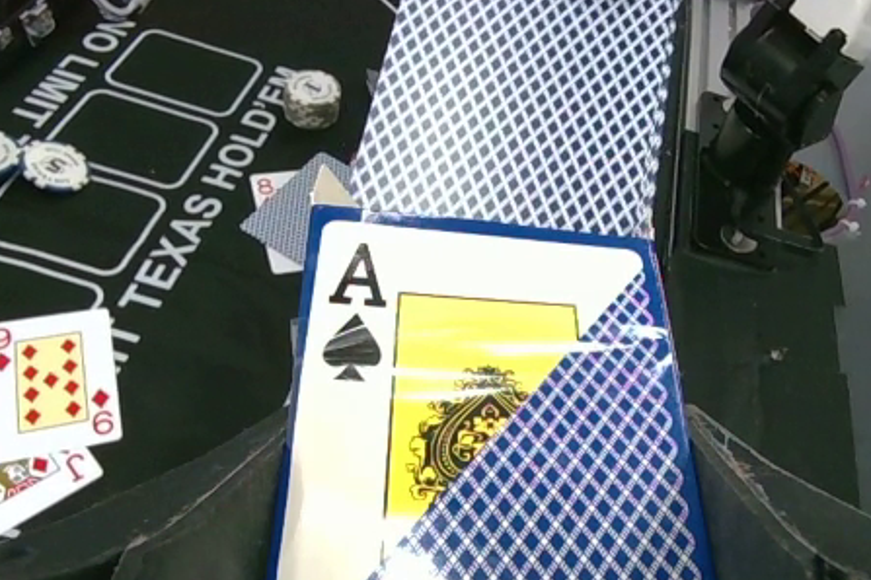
**gripper has to go left to reach the playing card @ [49, 364]? Write 1 for yes and 0 for no.**
1

**Report the distance the playing card @ [49, 364] lies ahead of the fingertips along the gripper's heading. In cm, please. Number only.**
16.3

